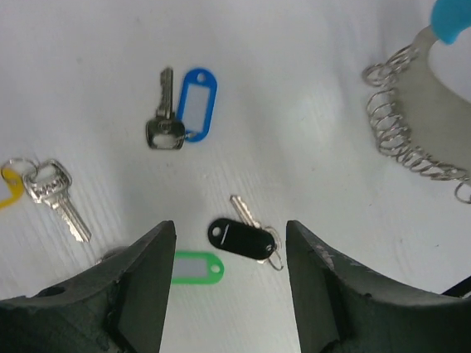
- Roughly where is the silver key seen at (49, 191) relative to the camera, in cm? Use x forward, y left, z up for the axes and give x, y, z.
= (18.8, 10.8, -0.3)
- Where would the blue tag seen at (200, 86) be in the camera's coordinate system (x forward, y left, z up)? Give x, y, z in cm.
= (21.1, 2.2, 6.5)
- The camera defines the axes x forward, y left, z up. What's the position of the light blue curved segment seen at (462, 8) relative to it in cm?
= (17.7, -12.6, 9.8)
